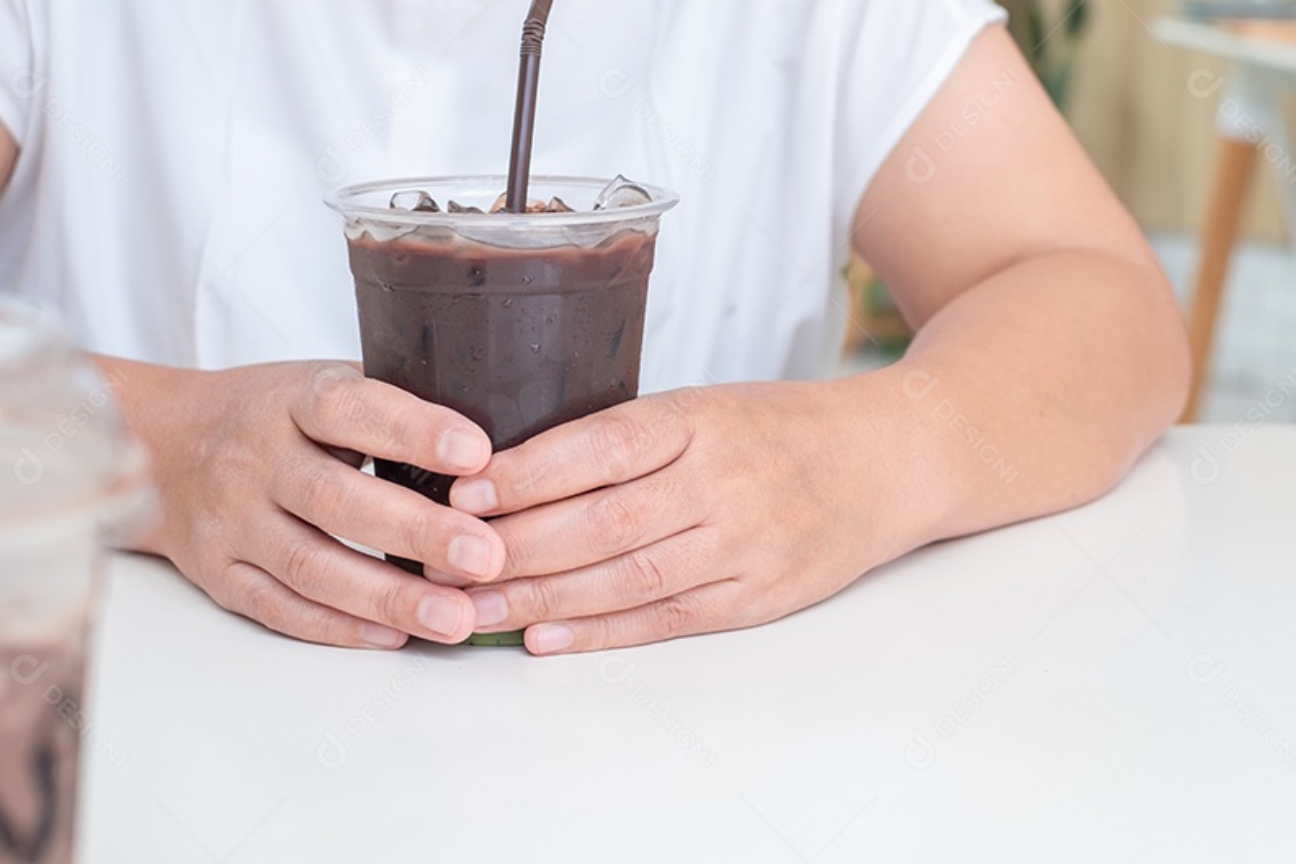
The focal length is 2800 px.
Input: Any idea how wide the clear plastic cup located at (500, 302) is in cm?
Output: Approx. 9 centimetres
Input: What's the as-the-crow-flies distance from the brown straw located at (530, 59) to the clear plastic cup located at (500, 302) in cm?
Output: Approx. 8 centimetres
